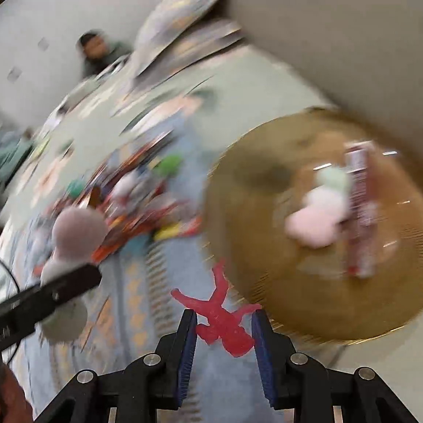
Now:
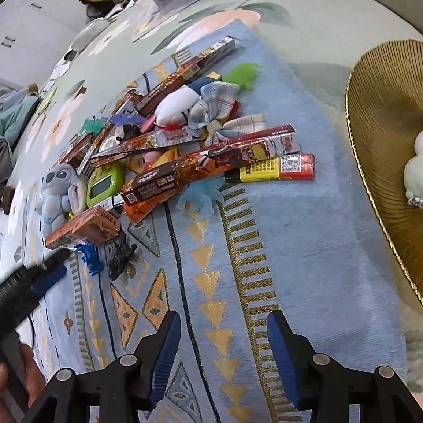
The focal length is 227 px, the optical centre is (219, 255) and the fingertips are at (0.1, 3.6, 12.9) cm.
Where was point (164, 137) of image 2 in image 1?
[116, 208]
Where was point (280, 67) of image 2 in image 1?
[199, 152]
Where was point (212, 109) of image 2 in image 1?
[145, 190]
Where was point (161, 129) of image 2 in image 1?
[115, 203]
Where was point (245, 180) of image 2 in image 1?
[161, 236]
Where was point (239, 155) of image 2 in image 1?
[158, 219]
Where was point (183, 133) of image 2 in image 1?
[127, 206]
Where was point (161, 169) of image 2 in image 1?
[111, 230]
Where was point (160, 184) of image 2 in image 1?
[110, 240]
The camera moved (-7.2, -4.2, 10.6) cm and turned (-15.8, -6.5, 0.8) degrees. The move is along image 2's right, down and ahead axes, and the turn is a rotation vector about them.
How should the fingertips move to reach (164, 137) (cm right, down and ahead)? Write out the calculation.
Match in image 1: (116, 208)
Lens distortion: too large to triangulate
Depth by eye ≈ 22.1 cm
Right of the camera ≈ -6.1 cm
Down from the camera ≈ -13.0 cm
From the fingertips = (right, down, depth) - fingertips = (-6.1, -13.0, 22.1) - (0.1, 3.6, 12.9) = (-6.2, -16.6, 9.2) cm
Would closing now pinch that exact spot? no
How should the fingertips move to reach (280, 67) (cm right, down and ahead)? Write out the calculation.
Match in image 1: (199, 152)
Lens distortion: too large to triangulate
Depth by eye ≈ 18.5 cm
Right of the camera ≈ 7.0 cm
Down from the camera ≈ -21.4 cm
From the fingertips = (right, down, depth) - fingertips = (7.0, -21.4, 18.5) - (0.1, 3.6, 12.9) = (6.9, -25.0, 5.6) cm
Would closing now pinch that exact spot? no
